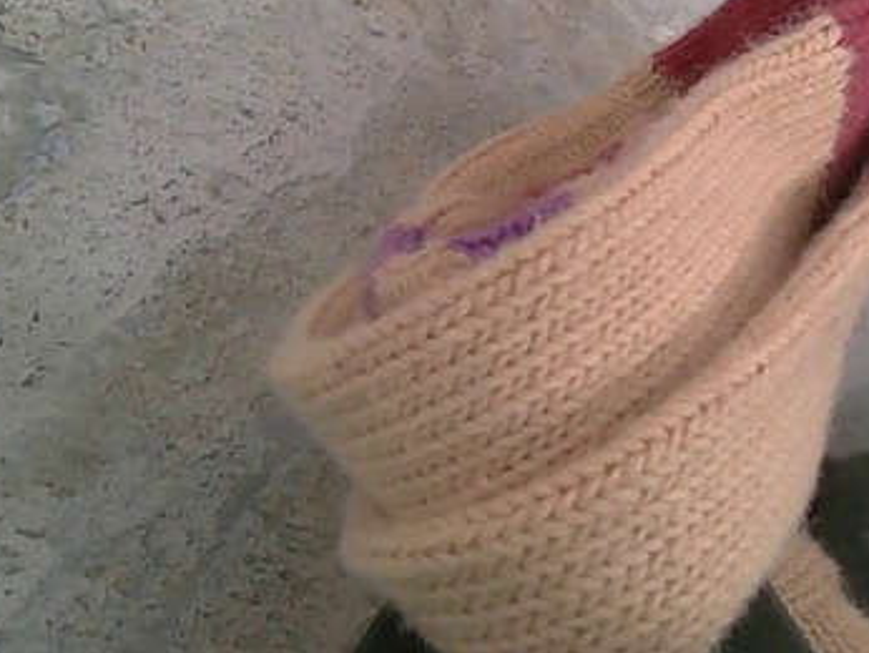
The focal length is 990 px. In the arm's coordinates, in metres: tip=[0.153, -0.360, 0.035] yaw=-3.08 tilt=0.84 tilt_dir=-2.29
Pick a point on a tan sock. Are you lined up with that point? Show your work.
Tan sock: pixel (619, 420)
Going straight down, the gripper lands at: (423, 488)
Offset right in the picture ≈ -0.022 m, ignoring height (the point only appears right of the landing spot because of the viewpoint)
Offset up in the picture ≈ 0.016 m
Picture right, in the arm's axes = (cos(yaw), sin(yaw)) = (cos(-3.08), sin(-3.08)) = (-0.998, -0.062)
Picture up, in the arm's axes = (-sin(yaw), cos(yaw)) = (0.062, -0.998)
Move = offset right * picture right + offset up * picture up = -0.022 * (-0.998, -0.062) + 0.016 * (0.062, -0.998) = (0.023, -0.015) m
Target = tip + move = (0.153, -0.360) + (0.023, -0.015) = (0.176, -0.375) m
Distance to move = sqrt(0.023^2 + (-0.015)^2) = 0.027 m
Lined up (within 0.02 m)? 0.027 >= 0.02, so no
